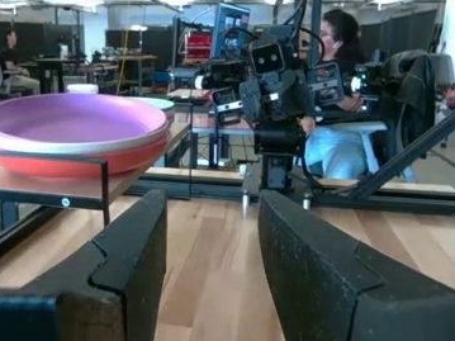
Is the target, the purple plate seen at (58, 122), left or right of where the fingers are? Left, judging by the image.
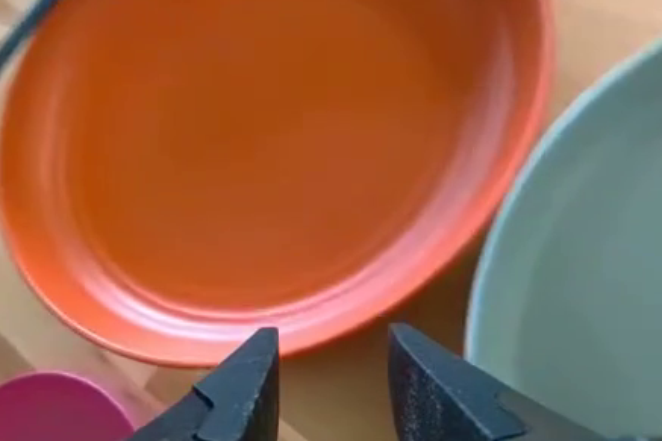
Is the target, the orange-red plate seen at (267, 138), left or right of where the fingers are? Left, judging by the image.
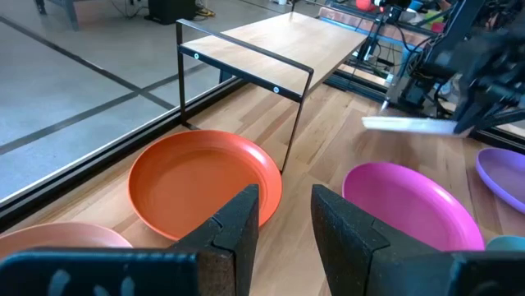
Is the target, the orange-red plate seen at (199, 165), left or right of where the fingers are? Left, judging by the image.
